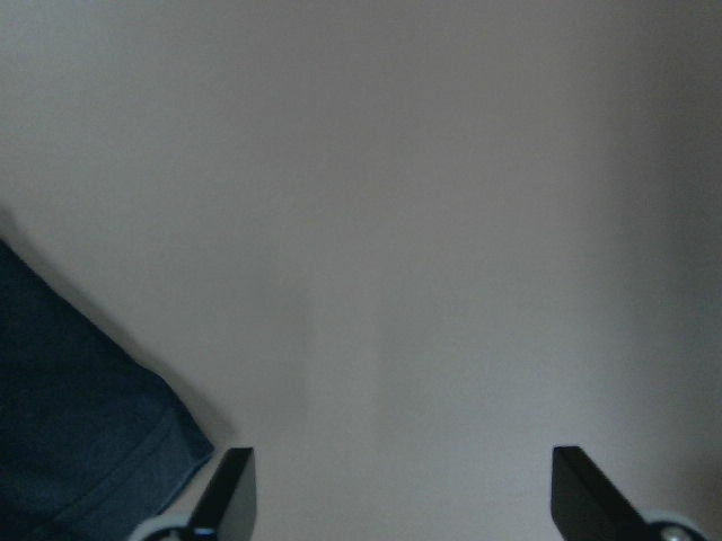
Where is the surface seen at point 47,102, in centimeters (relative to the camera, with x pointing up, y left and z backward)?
(7.5, 14.2, -23.4)

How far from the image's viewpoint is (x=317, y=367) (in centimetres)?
23.2

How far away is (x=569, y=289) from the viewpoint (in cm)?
26.0

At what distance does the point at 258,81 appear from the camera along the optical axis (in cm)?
25.1

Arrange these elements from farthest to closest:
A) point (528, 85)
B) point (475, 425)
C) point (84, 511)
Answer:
point (528, 85), point (475, 425), point (84, 511)

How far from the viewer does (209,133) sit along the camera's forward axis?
0.244m

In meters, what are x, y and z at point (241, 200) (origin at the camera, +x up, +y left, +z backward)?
(0.032, 0.056, -0.242)

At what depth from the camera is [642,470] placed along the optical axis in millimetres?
248

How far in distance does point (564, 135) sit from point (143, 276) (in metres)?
0.221

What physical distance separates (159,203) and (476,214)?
0.494 ft

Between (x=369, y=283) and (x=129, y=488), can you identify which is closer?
(x=129, y=488)

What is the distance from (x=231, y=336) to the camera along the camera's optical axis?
0.750 ft

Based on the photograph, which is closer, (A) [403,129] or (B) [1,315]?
(B) [1,315]

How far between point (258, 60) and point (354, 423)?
177 mm

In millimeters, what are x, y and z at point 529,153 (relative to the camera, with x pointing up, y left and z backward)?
(60, -87, -271)

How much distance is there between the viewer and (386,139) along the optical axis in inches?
10.18

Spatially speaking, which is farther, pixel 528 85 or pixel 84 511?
pixel 528 85

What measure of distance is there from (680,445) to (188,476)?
0.749ft

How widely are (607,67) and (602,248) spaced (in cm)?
10.2

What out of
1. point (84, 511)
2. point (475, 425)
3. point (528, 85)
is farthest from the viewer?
point (528, 85)

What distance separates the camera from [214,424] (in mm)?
221

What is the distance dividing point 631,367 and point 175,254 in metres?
0.224

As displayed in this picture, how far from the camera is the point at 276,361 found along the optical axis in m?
0.230
